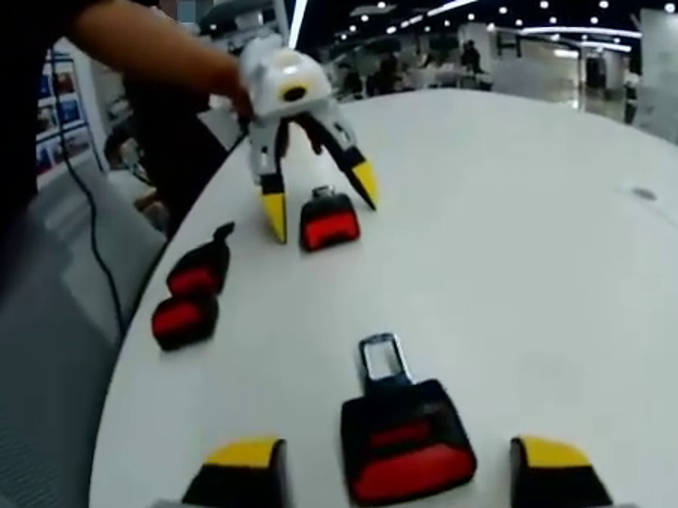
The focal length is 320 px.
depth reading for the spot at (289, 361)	182 mm.
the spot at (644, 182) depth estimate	297 mm.
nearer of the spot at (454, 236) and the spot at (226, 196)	The spot at (454, 236).
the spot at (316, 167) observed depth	528 mm.
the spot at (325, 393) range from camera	157 mm.
